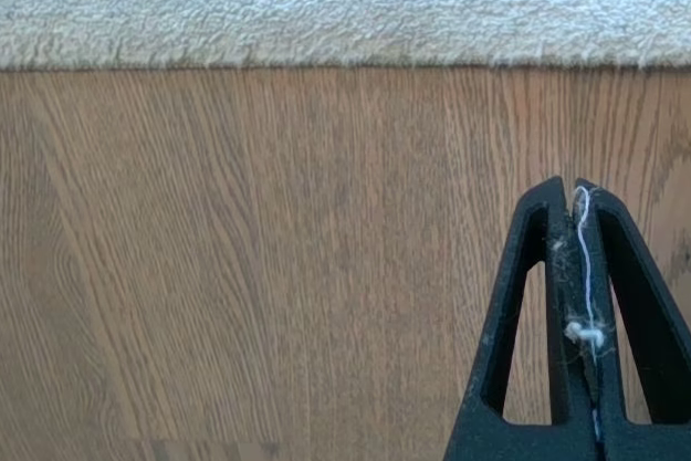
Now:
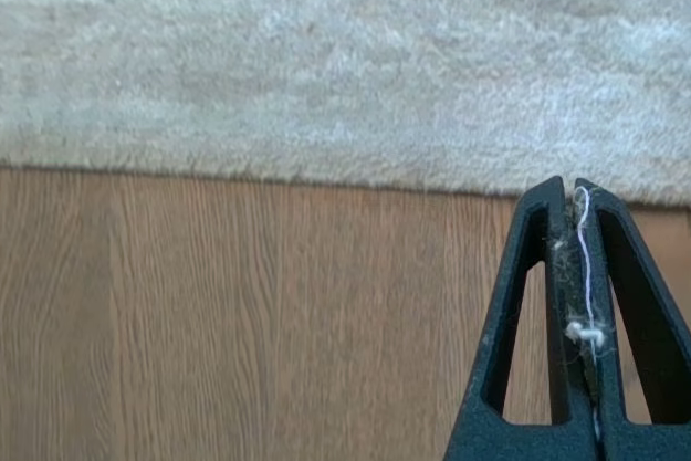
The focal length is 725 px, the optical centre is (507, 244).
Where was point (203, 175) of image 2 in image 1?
[134, 66]
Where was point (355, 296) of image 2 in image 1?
[344, 199]
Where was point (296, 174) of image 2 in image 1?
[248, 56]
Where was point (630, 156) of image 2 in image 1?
[680, 5]
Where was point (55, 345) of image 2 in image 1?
[16, 272]
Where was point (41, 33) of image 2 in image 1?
out of view
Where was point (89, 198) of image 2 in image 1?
[4, 103]
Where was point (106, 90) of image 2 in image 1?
out of view
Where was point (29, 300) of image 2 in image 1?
out of view
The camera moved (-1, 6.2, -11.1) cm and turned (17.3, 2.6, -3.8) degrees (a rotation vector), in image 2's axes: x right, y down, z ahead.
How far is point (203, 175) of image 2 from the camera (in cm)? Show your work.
Same point in image 1: (134, 66)
Lens distortion: small
Corrected for the turn = (134, 66) rotated by (-17.3, -2.6, 3.8) degrees = (110, 262)
Parallax in x = 110 - 203 = -93 px
Pixels from centre = 110 - 507 = -397 px
Depth = (focal length * move right - pixels from centre * move ahead) / parallax = (725 * (-1) - (-397) * (-11.1)) / (-93) = (-725 - 4406.7) / (-93) = -5131.7 / (-93) = 55.2 cm
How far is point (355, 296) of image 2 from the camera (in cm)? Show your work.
Same point in image 1: (344, 199)
Lens distortion: small
Corrected for the turn = (344, 199) rotated by (-17.3, -2.6, 3.8) degrees = (300, 410)
Parallax in y = 410 - 296 = 114 px
Pixels from centre = 410 - 244 = 166 px
Depth = (focal length * move down - pixels from centre * move ahead) / parallax = (725 * 6.2 - 166 * (-11.1)) / 114 = (4495 - (-1842.6)) / 114 = 6337.6 / 114 = 55.6 cm
